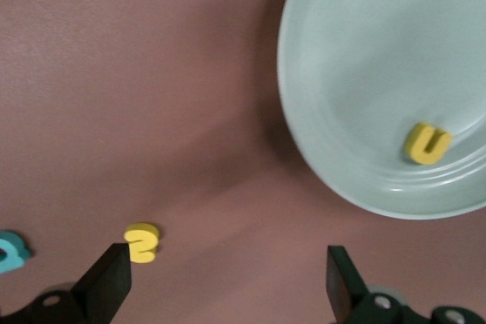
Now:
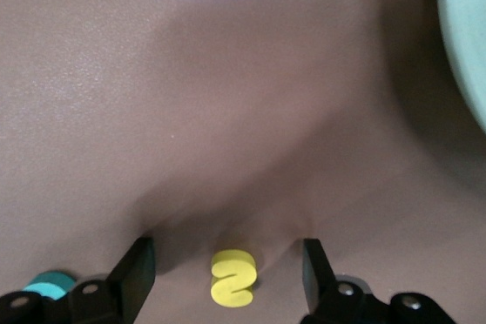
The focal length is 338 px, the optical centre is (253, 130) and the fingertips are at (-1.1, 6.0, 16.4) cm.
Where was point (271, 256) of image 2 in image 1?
[170, 231]
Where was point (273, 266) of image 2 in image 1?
[172, 238]
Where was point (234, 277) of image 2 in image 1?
[141, 242]
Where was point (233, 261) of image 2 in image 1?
[142, 231]
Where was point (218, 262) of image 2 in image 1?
[131, 231]
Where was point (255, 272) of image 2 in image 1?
[157, 240]
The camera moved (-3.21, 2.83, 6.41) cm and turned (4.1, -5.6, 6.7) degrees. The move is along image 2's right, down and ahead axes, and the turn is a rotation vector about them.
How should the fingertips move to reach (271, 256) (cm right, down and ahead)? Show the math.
Same point in image 1: (170, 231)
Lens distortion: small
Without the rotation = (170, 231) rotated by (-4.1, 5.6, -6.7) degrees = (216, 263)
Shift in x = 216 - 271 = -55 px
Pixels from centre = 216 - 253 = -37 px
Depth = (focal length * move right - pixels from centre * move ahead) / shift = (338 * (-3.21) - (-37) * 6.41) / (-55) = (-1084.98 - (-237.17)) / (-55) = -847.81 / (-55) = 15.4 cm
Right of the camera = (x - centre x) * depth / focal length = (271 - 253) * 15.4 / 338 = 0.8 cm
Down from the camera = (y - centre y) * depth / focal length = (256 - 130) * 15.4 / 338 = 5.7 cm
Offset = (right, down, depth) - fingertips = (0.8, 5.7, 15.4) - (-1.1, 6.0, 16.4) = (1.9, -0.3, -1.0) cm
Between the fingers? yes
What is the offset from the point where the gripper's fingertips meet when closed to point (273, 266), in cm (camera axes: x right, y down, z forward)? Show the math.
Same point in image 1: (172, 238)
Lens distortion: small
Without the rotation = (172, 238) rotated by (-4.1, 5.6, -6.7) degrees = (219, 270)
Shift in x = 219 - 273 = -54 px
Pixels from centre = 219 - 253 = -34 px
Depth = (focal length * move right - pixels from centre * move ahead) / shift = (338 * (-3.21) - (-34) * 6.41) / (-54) = (-1084.98 - (-217.94)) / (-54) = -867.04 / (-54) = 16.1 cm
Right of the camera = (x - centre x) * depth / focal length = (273 - 253) * 16.1 / 338 = 1.0 cm
Down from the camera = (y - centre y) * depth / focal length = (266 - 130) * 16.1 / 338 = 6.5 cm
Offset = (right, down, depth) - fingertips = (1.0, 6.5, 16.1) - (-1.1, 6.0, 16.4) = (2.1, 0.5, -0.3) cm
Between the fingers? maybe
